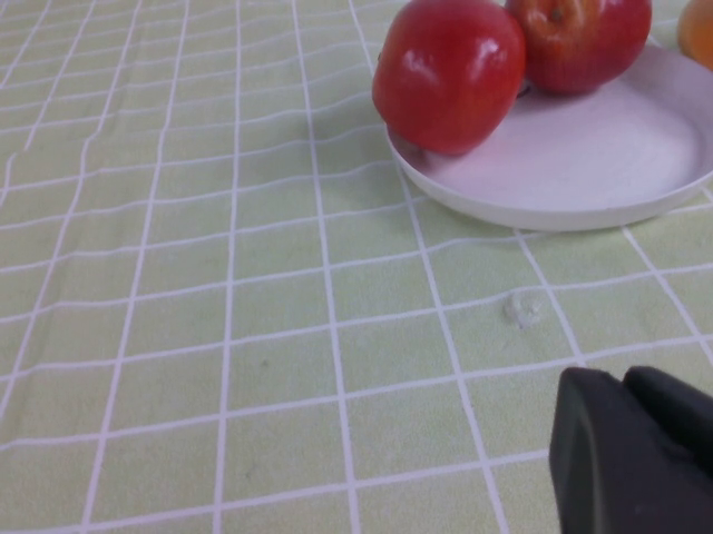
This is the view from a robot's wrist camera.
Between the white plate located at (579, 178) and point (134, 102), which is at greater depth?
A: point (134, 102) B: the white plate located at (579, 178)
A
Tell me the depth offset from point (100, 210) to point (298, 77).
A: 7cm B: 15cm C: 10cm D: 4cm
C
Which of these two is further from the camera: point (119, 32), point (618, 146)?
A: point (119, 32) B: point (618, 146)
A
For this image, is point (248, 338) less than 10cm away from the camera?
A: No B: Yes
A
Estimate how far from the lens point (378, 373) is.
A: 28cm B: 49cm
A
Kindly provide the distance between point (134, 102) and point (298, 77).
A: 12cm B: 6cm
A
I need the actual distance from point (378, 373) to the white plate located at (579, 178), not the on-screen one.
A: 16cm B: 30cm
A
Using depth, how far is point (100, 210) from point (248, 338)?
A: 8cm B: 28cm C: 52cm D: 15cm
D
